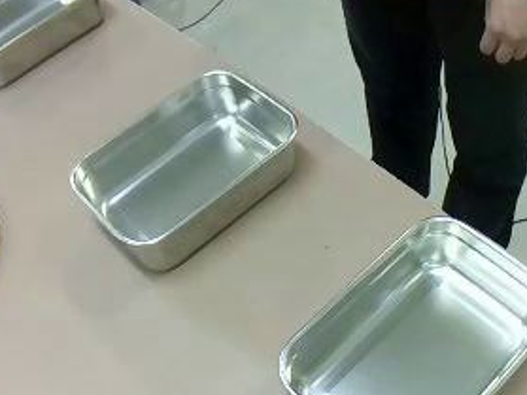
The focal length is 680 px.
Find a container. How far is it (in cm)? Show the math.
Pixel: (210, 150)
Endpoints: (107, 231), (272, 98)
Size in the image = sqrt((272 - 107)^2 + (231 - 98)^2) = 212 px
Physical size: about 19.2 cm
Depth = focal length * physical size / size in the image = 680 * 19.2 / 212 = 61.6 cm
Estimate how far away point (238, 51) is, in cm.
208.4
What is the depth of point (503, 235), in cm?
138.2
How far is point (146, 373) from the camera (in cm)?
52.5
